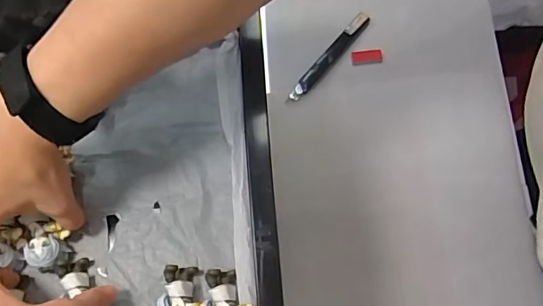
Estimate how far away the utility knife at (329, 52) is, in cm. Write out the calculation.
Opposite edges: (368, 14), (290, 101)
Real size parallel to the image plane ≈ 13.2 cm
Size in the image = √((368 − 290)² + (101 − 14)²) = 117 px
Focal length ≈ 460 px
Distance from the camera = focal length × real size ÷ size in the image = 460 × 13.2 ÷ 117 = 51.9 cm
